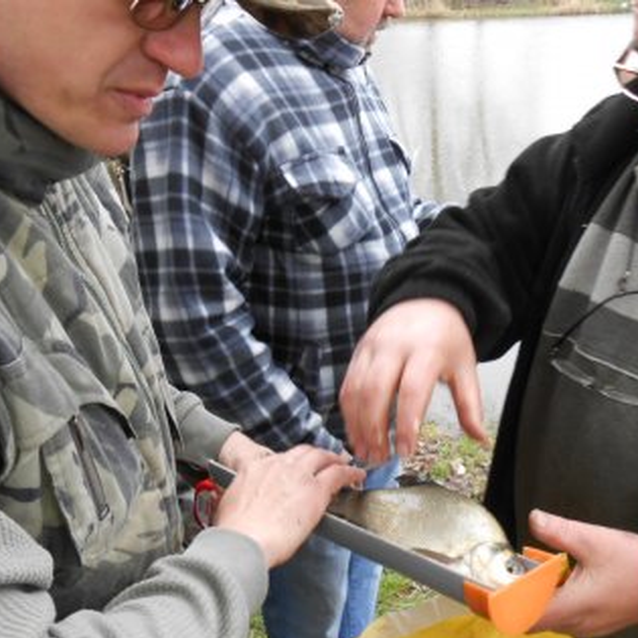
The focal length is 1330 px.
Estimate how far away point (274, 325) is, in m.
1.730
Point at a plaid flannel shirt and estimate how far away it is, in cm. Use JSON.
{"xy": [270, 223], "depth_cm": 164.7}
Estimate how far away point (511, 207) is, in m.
1.516
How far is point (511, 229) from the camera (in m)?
1.504
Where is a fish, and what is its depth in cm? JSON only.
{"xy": [436, 527], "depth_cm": 131.1}
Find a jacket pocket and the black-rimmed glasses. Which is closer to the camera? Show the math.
Jacket pocket: pixel (94, 479), depth ~ 111.9 cm
Black-rimmed glasses: pixel (600, 369), depth ~ 138.3 cm
Comparison: 111.9 < 138.3
Closer: jacket pocket
